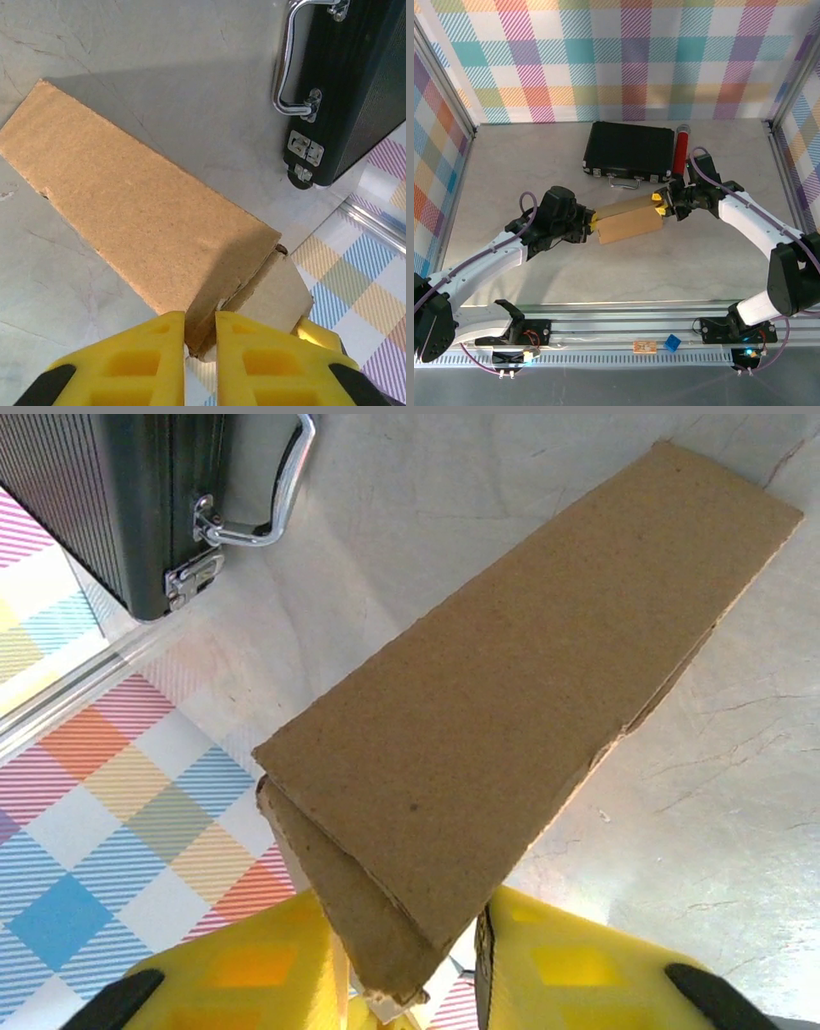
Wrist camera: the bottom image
Tell me the width of the box at column 513, row 697 in the real world. Use millimeters. A rough figure will do. Format: JSON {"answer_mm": 43}
How far is the box at column 513, row 697 from where the picture was taken in millimeters? A rough figure will do. Format: JSON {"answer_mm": 93}
